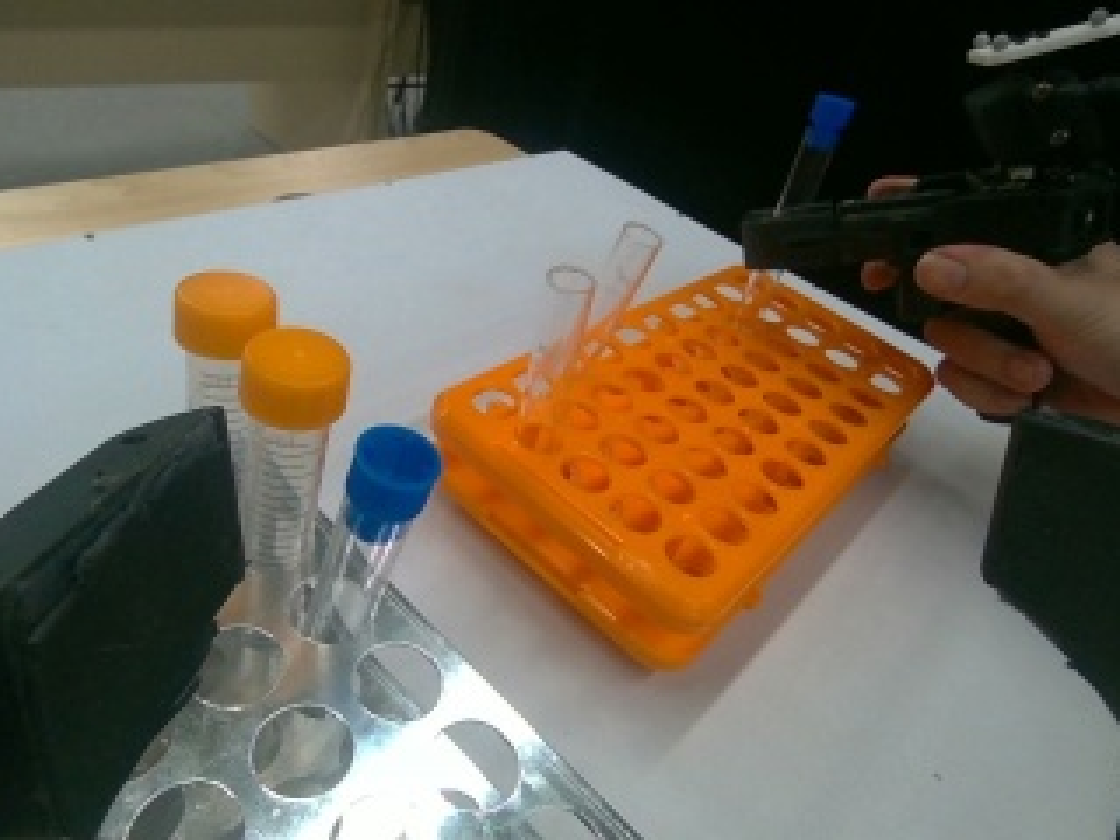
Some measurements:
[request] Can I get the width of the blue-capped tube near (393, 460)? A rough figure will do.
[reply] 14 millimetres.
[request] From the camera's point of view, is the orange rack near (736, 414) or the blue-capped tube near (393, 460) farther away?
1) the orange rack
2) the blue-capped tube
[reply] 1
